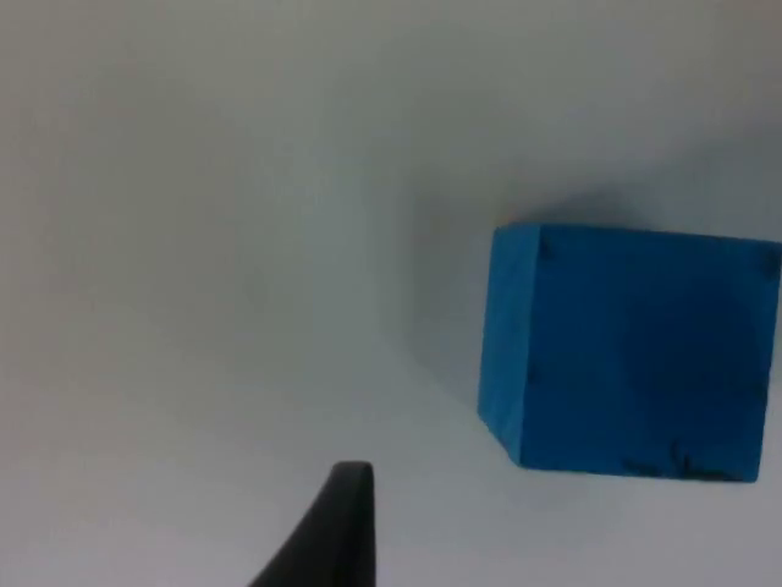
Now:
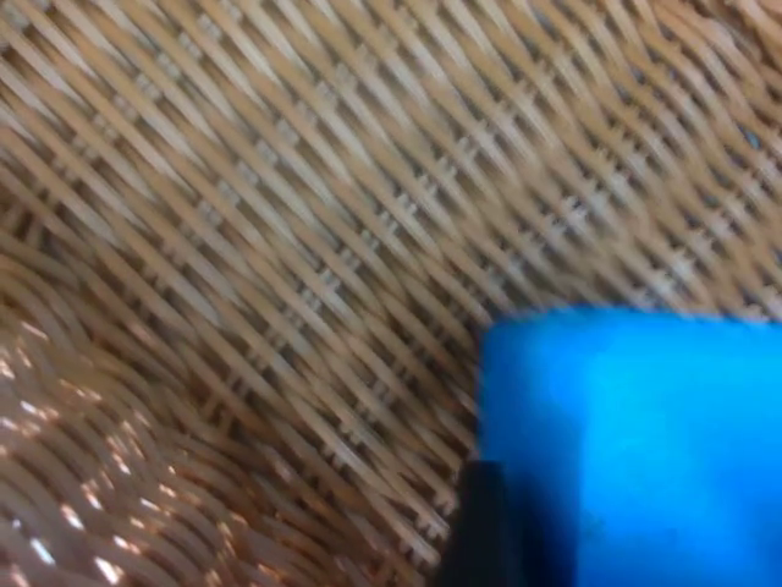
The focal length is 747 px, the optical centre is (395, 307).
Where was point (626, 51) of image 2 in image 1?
out of view
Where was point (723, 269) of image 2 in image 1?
out of view
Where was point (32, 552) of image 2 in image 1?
out of view
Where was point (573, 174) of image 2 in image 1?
out of view
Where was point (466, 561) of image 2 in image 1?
on the gripper
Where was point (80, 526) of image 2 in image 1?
out of view
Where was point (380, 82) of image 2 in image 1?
out of view
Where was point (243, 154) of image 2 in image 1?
out of view
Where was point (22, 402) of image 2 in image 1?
out of view
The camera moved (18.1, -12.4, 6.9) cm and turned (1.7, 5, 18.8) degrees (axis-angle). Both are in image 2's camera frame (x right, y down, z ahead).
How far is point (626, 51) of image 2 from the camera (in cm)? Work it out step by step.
In image 1: out of view, so can't triangulate
Depth by eye ≈ 15.4 cm
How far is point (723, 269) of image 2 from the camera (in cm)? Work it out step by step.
In image 1: out of view, so can't triangulate
Depth by eye ≈ 15.7 cm
